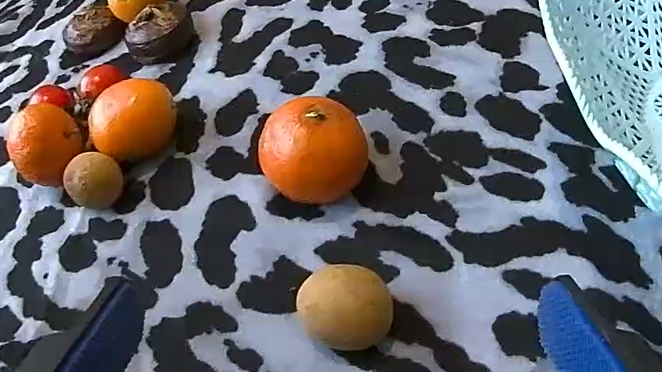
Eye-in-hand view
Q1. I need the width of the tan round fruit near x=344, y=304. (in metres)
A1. My estimate is 0.028m.

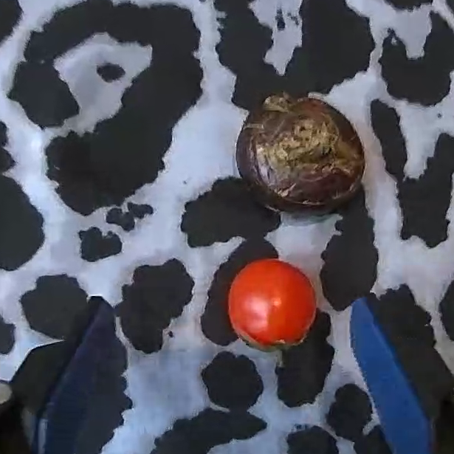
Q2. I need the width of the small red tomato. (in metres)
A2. My estimate is 0.026m.

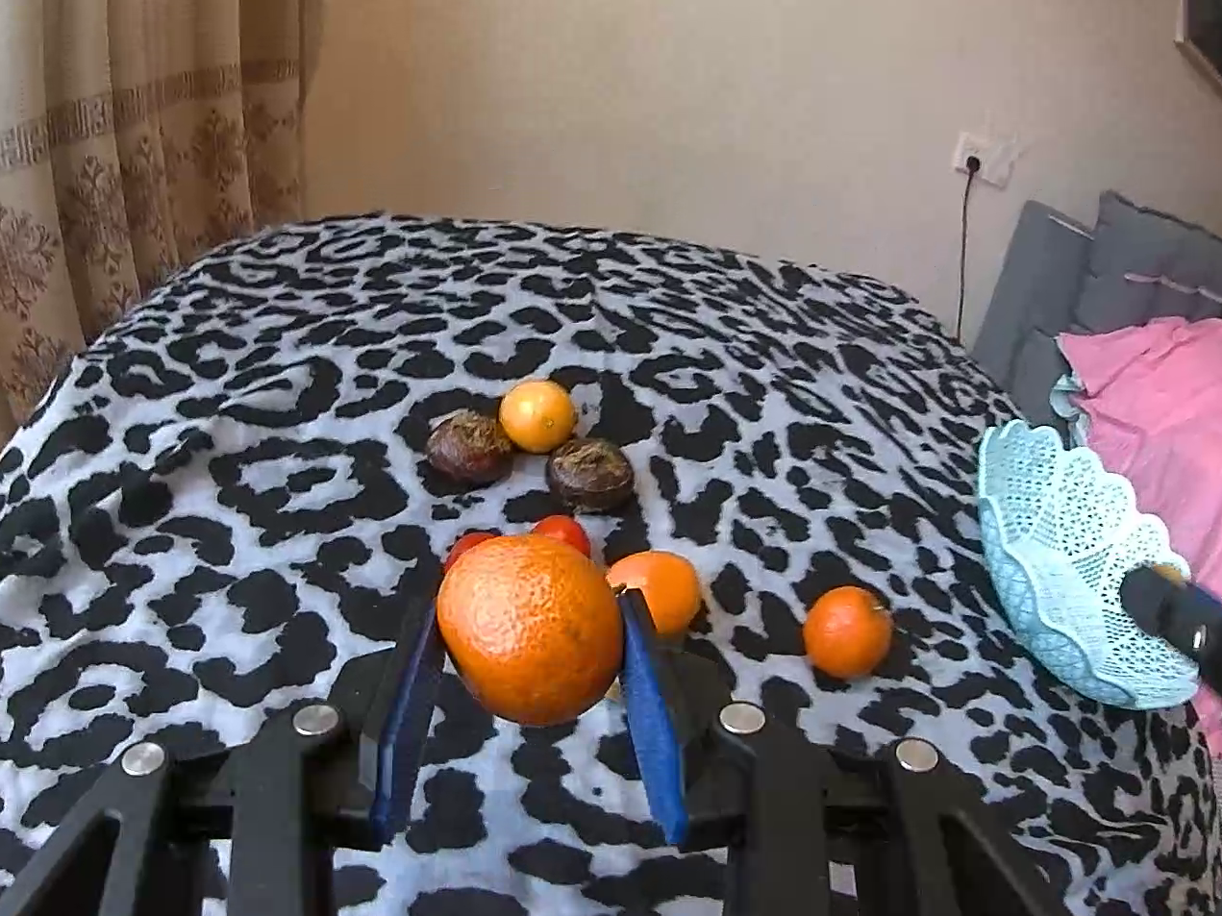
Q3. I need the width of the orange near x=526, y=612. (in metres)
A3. My estimate is 0.031m.

